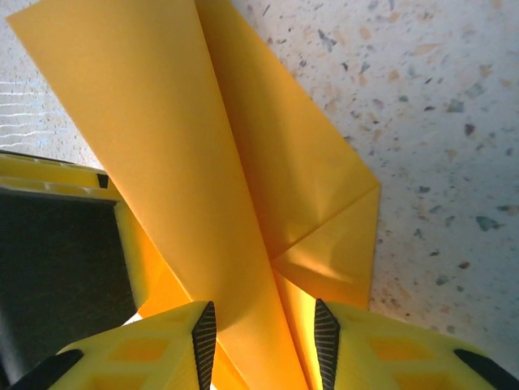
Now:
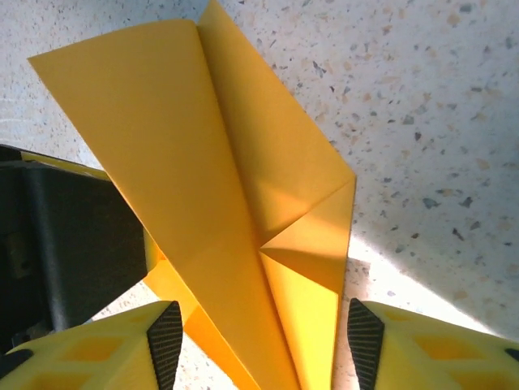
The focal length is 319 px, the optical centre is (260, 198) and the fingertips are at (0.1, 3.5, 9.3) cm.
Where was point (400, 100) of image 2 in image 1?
[442, 77]
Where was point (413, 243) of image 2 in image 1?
[461, 275]
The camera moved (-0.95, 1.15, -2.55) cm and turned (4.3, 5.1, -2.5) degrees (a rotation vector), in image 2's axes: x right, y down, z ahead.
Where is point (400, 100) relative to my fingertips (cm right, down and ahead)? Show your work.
Match in image 1: (442, 77)
Lens distortion: small
Without the rotation = (442, 77) rotated by (-4.3, -5.1, 2.5) degrees = (407, 115)
Disparity in y = 115 - 100 = 15 px
Pixels from centre = 115 - 198 = -83 px
Depth = (focal length * move down - pixels from centre * move ahead) / disparity = (319 * 1.15 - (-83) * (-2.55)) / 15 = (366.85 - 211.65) / 15 = 155.2 / 15 = 10.3 cm
Right of the camera = (x - centre x) * depth / focal length = (400 - 260) * 10.3 / 319 = 4.5 cm
Down from the camera = (y - centre y) * depth / focal length = (100 - 198) * 10.3 / 319 = -3.2 cm
From the fingertips = (right, down, depth) - fingertips = (4.5, -3.2, 10.3) - (0.1, 3.5, 9.3) = (4.4, -6.7, 1.0) cm
Would closing now pinch that exact spot? no
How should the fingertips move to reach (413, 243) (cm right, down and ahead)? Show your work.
Match in image 1: (461, 275)
Lens distortion: small
Without the rotation = (461, 275) rotated by (-4.3, -5.1, 2.5) degrees = (423, 304)
Disparity in y = 304 - 243 = 61 px
Pixels from centre = 304 - 198 = 106 px
Depth = (focal length * move down - pixels from centre * move ahead) / disparity = (319 * 1.15 - 106 * (-2.55)) / 61 = (366.85 - (-270.3)) / 61 = 637.15 / 61 = 10.4 cm
Right of the camera = (x - centre x) * depth / focal length = (413 - 260) * 10.4 / 319 = 5.0 cm
Down from the camera = (y - centre y) * depth / focal length = (243 - 198) * 10.4 / 319 = 1.5 cm
From the fingertips = (right, down, depth) - fingertips = (5.0, 1.5, 10.4) - (0.1, 3.5, 9.3) = (4.9, -2.0, 1.1) cm
Would closing now pinch that exact spot? no
